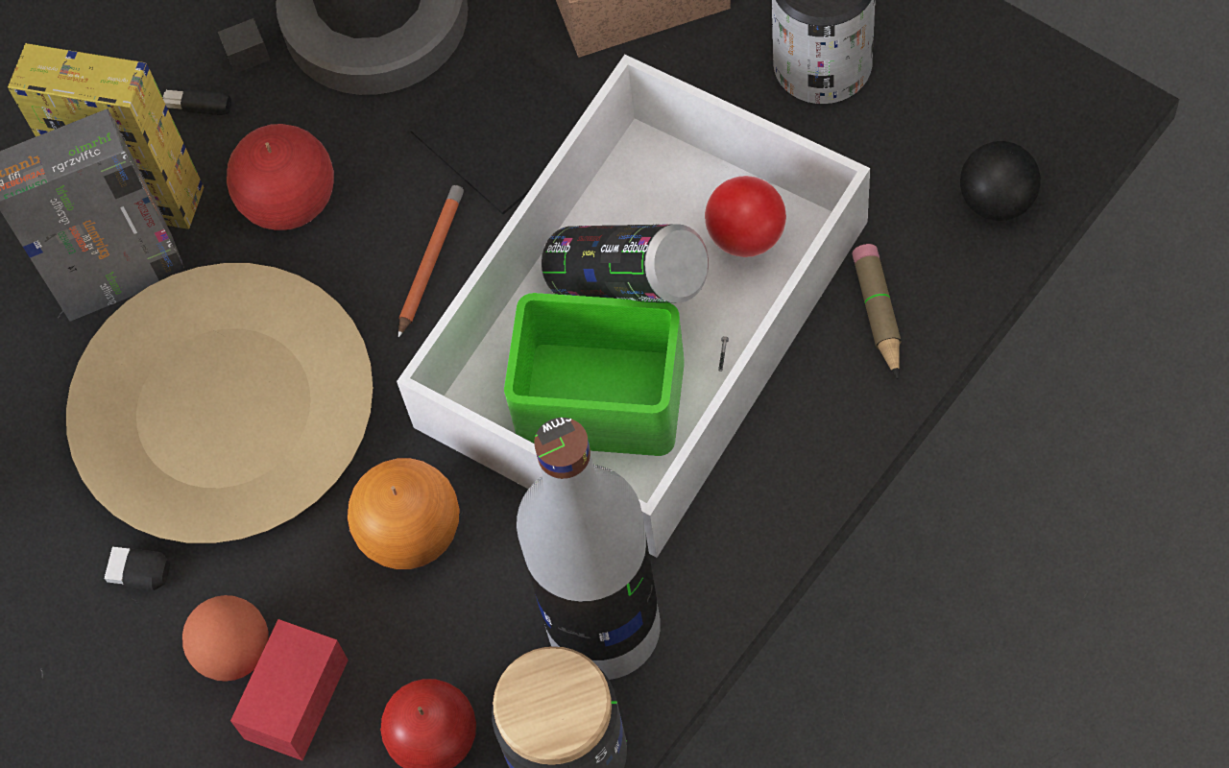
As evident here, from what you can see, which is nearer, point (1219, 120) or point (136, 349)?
point (136, 349)

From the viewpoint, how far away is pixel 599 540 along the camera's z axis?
1338mm

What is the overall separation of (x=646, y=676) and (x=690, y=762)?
637 mm

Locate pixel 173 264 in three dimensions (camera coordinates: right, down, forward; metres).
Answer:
(-0.321, -0.087, 1.664)

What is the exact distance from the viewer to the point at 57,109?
157.7cm

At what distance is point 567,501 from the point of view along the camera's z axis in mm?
1306

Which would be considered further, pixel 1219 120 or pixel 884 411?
pixel 1219 120

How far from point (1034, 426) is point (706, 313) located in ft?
2.37

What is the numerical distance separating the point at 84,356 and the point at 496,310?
0.30m

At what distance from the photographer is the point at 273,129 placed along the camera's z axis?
1654mm

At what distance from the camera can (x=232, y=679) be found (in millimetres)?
1516

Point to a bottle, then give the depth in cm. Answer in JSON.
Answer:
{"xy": [588, 554], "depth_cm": 134.2}

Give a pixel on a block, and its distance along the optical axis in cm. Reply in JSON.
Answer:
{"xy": [290, 689], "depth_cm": 149.3}

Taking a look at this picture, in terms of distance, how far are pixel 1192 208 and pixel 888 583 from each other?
521 millimetres

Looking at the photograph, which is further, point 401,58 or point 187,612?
point 401,58

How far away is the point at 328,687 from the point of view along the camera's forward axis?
152.0 cm

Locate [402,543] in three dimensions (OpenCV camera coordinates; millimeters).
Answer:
(-140, 106, 1515)

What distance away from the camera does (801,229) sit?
165.7 cm

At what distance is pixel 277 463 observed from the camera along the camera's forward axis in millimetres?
1606
